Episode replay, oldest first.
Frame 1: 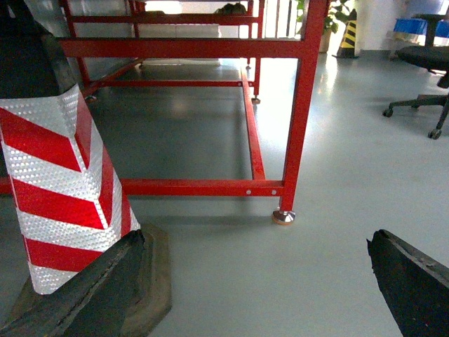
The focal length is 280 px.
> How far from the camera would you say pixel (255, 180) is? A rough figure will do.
Around 0.91 m
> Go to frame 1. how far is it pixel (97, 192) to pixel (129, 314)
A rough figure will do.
Around 0.31 m
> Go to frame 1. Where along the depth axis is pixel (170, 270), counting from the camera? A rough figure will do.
Around 0.76 m
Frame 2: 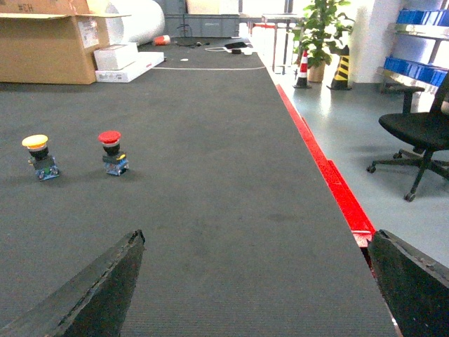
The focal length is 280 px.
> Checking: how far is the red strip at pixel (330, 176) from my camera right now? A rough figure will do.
Around 0.56 m
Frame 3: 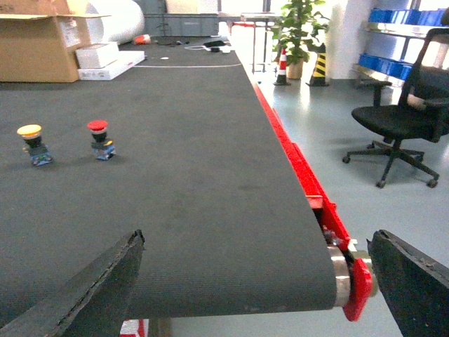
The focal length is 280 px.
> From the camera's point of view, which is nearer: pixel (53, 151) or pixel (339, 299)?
Pixel (339, 299)
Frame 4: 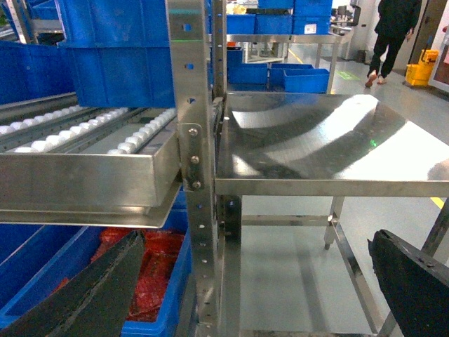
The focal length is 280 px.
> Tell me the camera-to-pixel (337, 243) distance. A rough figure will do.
Around 1.24 m
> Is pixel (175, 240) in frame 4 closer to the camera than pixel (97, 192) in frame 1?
No
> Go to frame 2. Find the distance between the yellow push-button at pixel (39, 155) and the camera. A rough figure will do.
Around 0.50 m
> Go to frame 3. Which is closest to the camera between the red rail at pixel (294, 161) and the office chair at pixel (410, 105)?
The red rail
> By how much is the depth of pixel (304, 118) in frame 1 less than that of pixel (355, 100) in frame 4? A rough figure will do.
0.22 m
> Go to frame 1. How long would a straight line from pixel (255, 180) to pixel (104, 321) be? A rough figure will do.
Around 0.85 m
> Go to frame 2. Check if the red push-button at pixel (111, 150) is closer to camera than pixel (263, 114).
Yes
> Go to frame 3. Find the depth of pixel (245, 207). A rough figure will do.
Around 0.47 m
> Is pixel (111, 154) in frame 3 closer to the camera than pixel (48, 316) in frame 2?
No
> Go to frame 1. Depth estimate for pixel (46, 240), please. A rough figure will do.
Around 0.56 m
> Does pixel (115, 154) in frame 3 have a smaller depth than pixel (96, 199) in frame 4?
No
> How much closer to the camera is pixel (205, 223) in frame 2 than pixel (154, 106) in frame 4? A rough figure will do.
0.35 m
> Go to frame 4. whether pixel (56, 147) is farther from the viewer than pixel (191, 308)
No
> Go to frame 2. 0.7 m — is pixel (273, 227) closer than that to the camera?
Yes
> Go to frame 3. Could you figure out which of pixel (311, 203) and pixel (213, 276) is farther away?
Pixel (311, 203)
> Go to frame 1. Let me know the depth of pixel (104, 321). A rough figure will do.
Around 0.07 m
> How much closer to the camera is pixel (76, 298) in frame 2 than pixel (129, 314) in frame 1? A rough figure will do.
0.58 m
